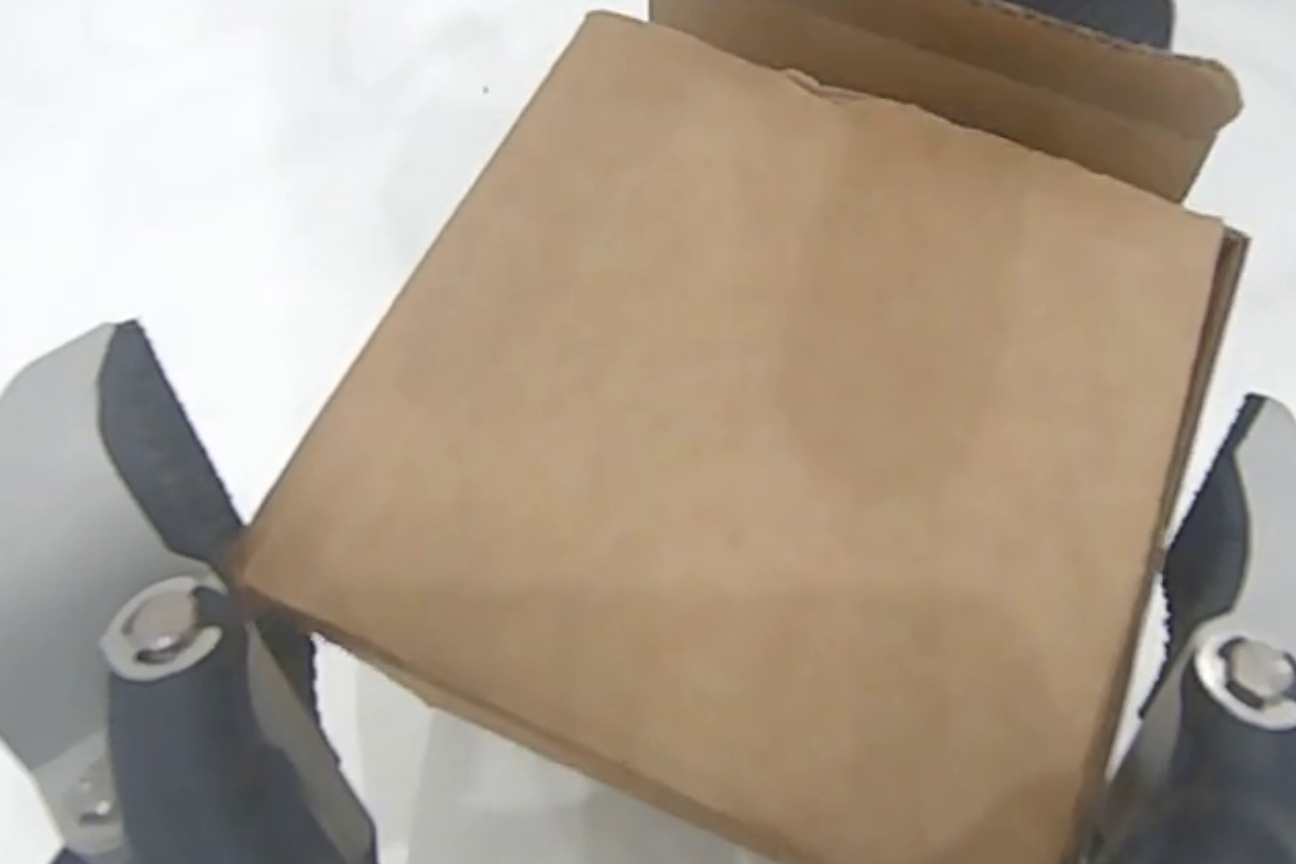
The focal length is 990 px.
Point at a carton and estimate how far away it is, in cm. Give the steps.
Position in the image: (767, 462)
Edges: (426, 256), (1164, 527)
Apparent size = sqrt((1164 - 426)^2 + (527 - 256)^2) = 786 px
True size ≈ 8.0 cm
Distance from the camera = focal length * true size / apparent size = 990 * 8.0 / 786 = 10.1 cm
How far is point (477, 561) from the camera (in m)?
0.089
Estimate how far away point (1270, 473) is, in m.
0.104
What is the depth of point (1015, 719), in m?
0.086
